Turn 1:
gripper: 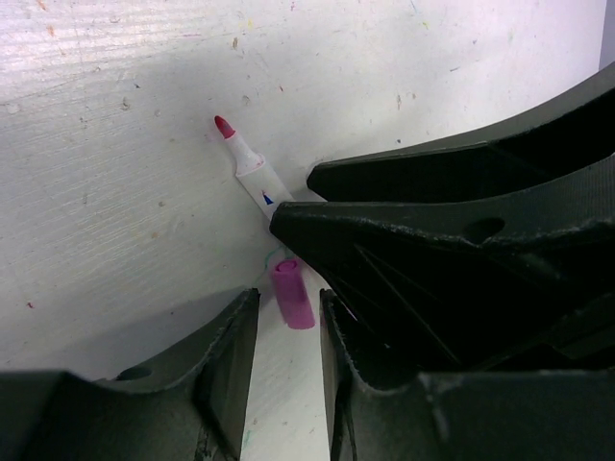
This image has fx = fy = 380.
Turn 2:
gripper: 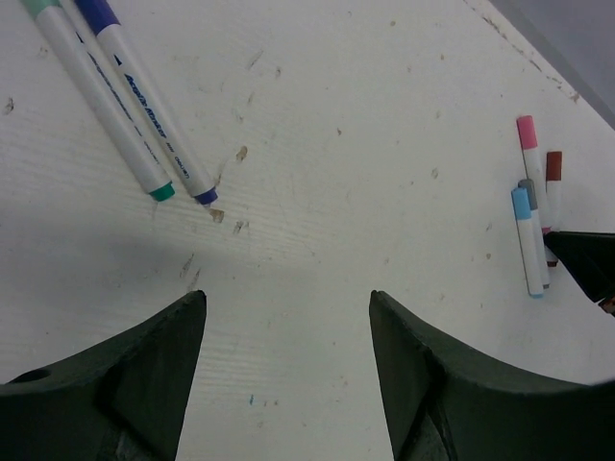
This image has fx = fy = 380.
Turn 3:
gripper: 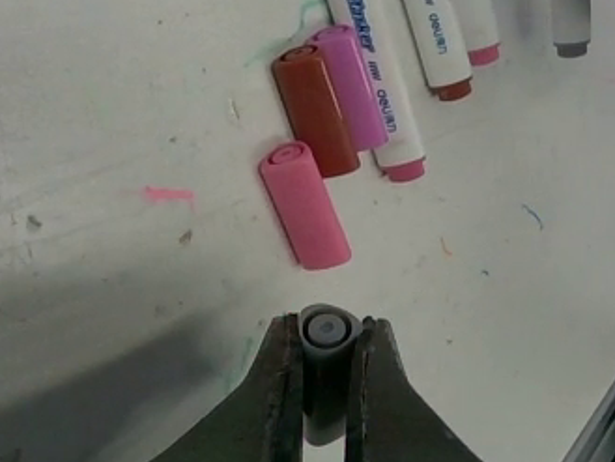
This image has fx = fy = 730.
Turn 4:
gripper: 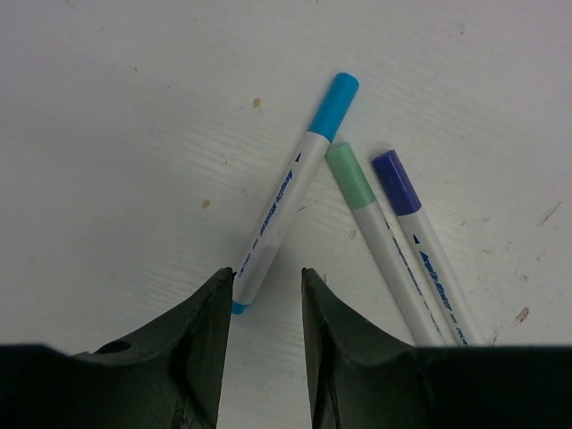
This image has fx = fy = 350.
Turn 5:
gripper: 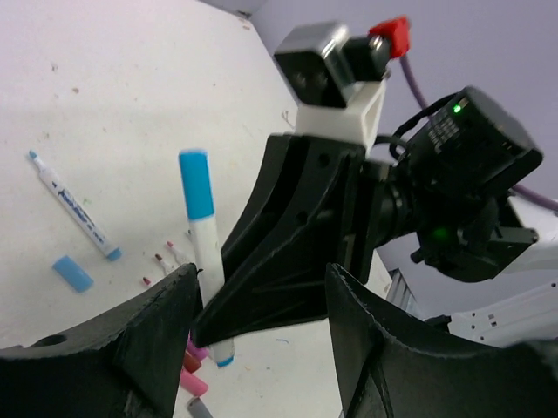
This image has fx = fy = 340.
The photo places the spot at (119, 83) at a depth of 393 mm.
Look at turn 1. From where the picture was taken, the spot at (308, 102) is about 154 mm away.
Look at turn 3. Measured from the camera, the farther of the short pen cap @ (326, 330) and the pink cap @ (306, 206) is the pink cap.
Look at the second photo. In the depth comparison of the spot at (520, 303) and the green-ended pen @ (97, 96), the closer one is the green-ended pen @ (97, 96).
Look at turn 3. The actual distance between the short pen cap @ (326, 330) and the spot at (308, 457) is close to 73 mm.
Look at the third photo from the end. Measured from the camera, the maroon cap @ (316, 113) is 168 mm away.
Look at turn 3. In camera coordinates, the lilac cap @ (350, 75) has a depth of 173 mm.
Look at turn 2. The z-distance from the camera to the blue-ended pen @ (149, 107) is 181 mm.
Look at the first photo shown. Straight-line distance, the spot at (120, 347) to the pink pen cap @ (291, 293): 66 mm.
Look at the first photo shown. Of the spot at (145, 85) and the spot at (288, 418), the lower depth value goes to the spot at (145, 85).
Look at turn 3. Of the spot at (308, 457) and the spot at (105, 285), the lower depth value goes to the spot at (105, 285).
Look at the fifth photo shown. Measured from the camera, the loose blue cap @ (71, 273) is 265 mm away.
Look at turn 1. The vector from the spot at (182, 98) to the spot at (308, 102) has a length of 55 mm.
